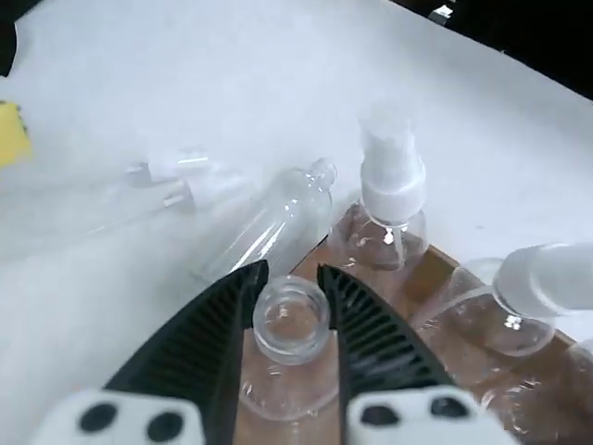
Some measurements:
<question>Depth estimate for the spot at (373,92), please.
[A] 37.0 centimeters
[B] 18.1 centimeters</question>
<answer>A</answer>
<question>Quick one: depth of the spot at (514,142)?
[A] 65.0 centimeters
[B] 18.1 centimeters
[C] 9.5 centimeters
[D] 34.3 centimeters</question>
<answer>D</answer>
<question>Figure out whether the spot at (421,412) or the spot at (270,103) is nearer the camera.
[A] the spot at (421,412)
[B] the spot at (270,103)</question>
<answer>A</answer>
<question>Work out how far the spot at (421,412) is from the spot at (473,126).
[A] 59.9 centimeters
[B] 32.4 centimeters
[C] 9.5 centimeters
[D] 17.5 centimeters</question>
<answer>B</answer>
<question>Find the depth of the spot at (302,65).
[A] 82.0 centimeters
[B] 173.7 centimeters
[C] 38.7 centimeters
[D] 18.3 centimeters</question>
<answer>C</answer>
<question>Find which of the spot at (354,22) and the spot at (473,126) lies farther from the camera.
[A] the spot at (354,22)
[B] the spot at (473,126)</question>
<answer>A</answer>
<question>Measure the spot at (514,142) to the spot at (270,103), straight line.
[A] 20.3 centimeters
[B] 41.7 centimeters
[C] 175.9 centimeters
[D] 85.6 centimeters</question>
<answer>A</answer>
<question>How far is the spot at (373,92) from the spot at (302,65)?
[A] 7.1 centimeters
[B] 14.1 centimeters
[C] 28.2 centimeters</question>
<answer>A</answer>
